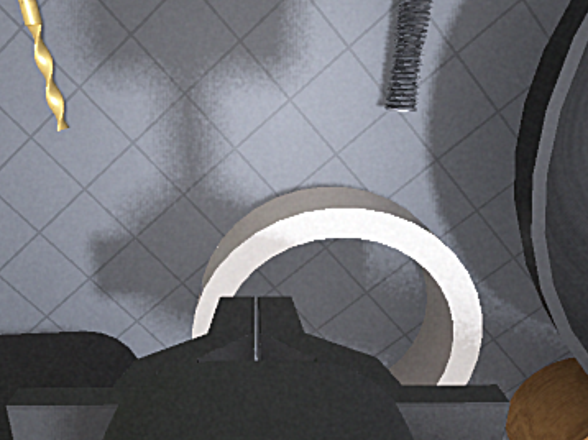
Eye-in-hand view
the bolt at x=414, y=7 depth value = 13 centimeters
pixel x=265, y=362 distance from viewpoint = 8 centimeters
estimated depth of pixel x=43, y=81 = 14 centimeters
